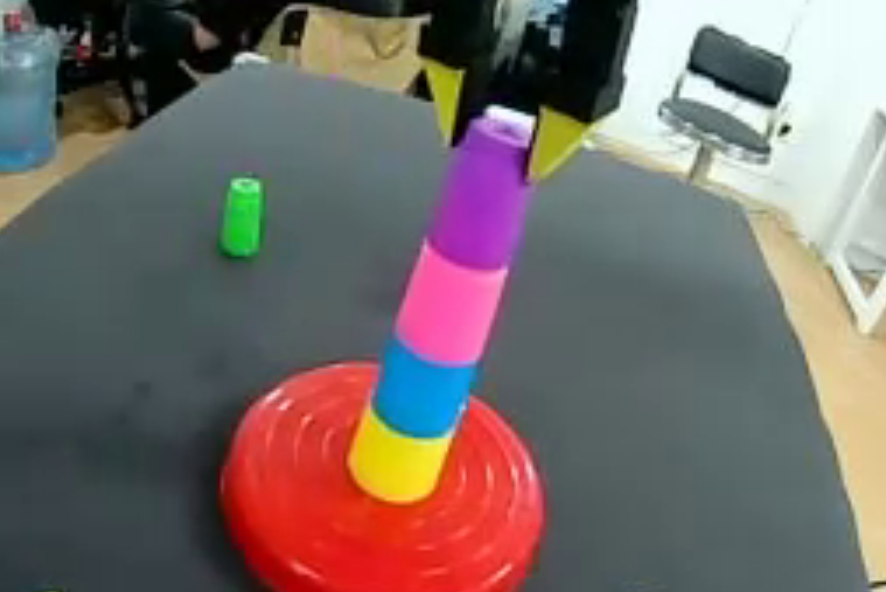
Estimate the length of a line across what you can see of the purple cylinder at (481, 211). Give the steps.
Actual size ~ 6.4 cm
Edges: (464, 266), (512, 112)
Apparent size = sqrt((512 - 464)**2 + (266 - 112)**2) = 161 px
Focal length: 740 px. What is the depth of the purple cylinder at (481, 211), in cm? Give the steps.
Distance = focal length * actual size / apparent size = 740 * 6.4 / 161 = 29.4 cm
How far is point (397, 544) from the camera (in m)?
0.343
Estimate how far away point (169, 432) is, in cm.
40.6
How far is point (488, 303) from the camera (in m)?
0.304
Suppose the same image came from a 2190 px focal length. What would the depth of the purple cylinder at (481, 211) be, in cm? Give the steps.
Distance = focal length * actual size / apparent size = 2190 * 6.4 / 161 = 87.1 cm
